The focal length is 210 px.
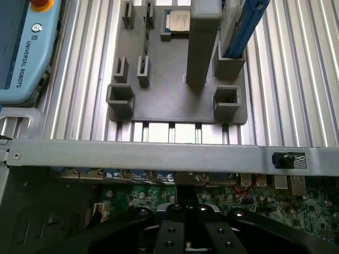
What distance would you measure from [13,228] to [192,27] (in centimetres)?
22.2

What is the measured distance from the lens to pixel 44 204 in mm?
166

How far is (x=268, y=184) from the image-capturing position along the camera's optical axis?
0.818 ft

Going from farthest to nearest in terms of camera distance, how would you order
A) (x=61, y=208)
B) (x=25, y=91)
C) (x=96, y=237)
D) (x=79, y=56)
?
(x=79, y=56), (x=25, y=91), (x=61, y=208), (x=96, y=237)

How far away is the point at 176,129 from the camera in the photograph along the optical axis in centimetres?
31.1

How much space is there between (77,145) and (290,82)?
0.33 m

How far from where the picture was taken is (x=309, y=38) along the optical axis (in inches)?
13.82

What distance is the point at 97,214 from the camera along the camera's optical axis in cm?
21.7

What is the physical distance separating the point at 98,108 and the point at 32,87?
10.1cm

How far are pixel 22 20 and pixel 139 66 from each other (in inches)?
8.94

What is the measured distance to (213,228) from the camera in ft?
0.29

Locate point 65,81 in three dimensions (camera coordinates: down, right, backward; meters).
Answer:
(-0.080, -0.173, -0.343)

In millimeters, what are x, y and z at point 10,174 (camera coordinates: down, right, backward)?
(29, -100, -130)

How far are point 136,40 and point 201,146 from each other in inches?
11.22

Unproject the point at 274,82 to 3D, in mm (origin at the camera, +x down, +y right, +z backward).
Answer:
(-75, 169, -329)

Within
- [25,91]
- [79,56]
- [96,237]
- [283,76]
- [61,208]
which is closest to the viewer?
[96,237]

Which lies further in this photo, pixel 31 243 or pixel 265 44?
pixel 265 44

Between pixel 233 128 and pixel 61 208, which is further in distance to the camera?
pixel 233 128

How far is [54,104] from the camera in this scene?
1.080 ft

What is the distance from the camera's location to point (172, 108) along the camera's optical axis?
316 millimetres

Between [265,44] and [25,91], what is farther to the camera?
[265,44]

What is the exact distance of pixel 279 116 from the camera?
31.2cm

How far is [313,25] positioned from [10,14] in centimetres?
51.1
